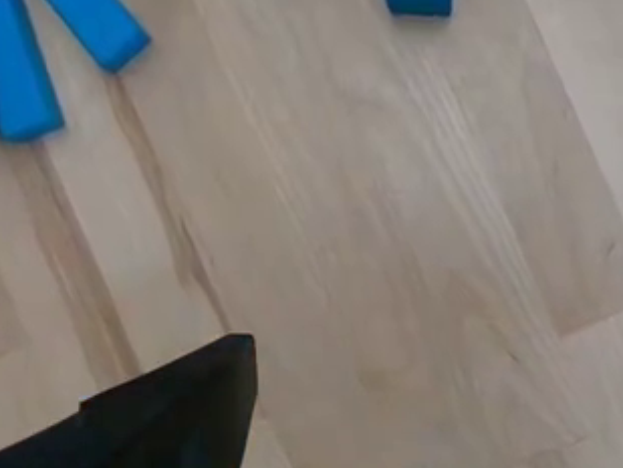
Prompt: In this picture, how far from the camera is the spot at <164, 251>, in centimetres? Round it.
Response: roughly 32 cm

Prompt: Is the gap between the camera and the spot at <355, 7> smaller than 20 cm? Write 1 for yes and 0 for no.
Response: 0

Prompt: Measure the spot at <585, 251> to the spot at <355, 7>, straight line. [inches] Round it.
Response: roughly 6 in

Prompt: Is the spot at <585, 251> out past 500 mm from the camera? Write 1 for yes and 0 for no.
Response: 0

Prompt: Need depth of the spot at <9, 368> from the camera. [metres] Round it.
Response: roughly 0.34 m

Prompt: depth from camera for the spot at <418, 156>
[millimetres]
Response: roughly 299 mm

